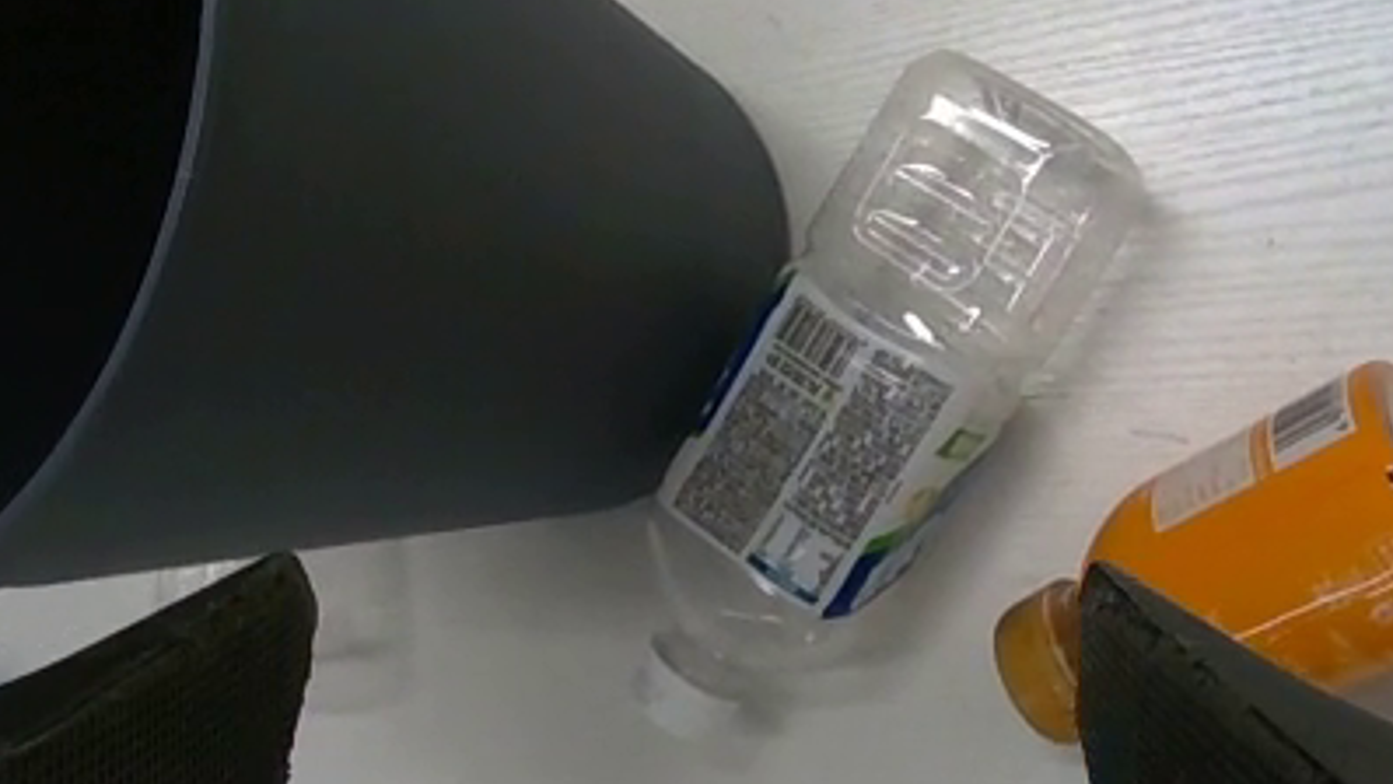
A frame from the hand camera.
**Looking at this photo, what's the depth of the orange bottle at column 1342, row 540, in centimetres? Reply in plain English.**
From where the picture was taken, the orange bottle at column 1342, row 540 is about 28.4 cm away.

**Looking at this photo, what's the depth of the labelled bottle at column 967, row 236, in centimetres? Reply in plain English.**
From where the picture was taken, the labelled bottle at column 967, row 236 is about 33.8 cm away.

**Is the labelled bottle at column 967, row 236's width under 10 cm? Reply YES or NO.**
YES.

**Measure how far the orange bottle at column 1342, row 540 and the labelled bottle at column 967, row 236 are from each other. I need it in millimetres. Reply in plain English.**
The distance separating the orange bottle at column 1342, row 540 and the labelled bottle at column 967, row 236 is roughly 113 mm.

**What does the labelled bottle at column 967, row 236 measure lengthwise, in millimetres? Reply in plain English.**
In real life, the labelled bottle at column 967, row 236 is about 194 mm long.

